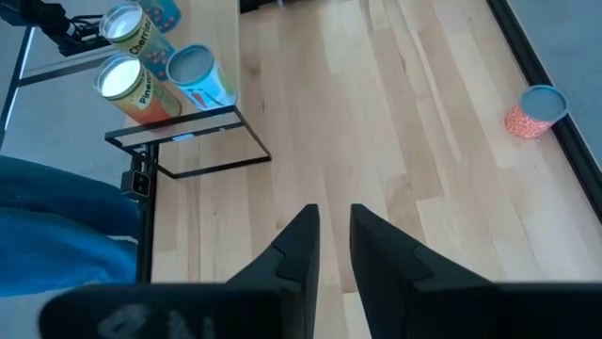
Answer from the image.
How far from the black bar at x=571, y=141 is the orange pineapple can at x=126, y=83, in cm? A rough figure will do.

65 centimeters

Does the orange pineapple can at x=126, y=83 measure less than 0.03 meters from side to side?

no

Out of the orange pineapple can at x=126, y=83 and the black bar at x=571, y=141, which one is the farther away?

the black bar

